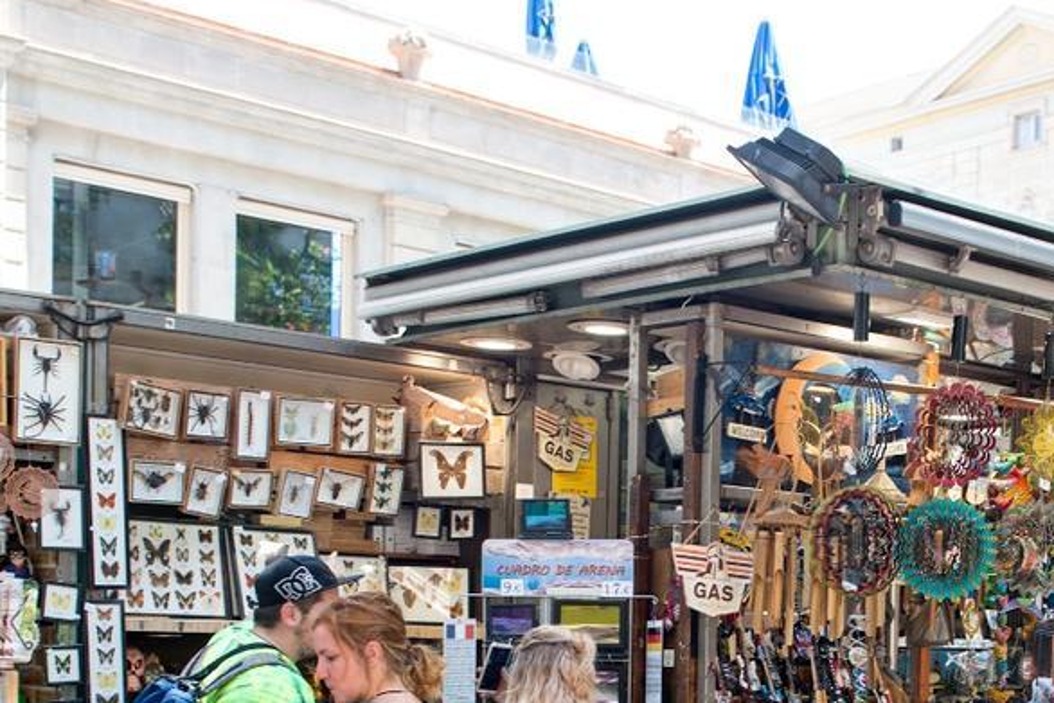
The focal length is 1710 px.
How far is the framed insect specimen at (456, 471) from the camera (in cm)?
732.8
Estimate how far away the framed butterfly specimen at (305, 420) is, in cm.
714.8
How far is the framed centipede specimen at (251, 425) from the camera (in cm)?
702.0
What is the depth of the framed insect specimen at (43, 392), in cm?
624.6
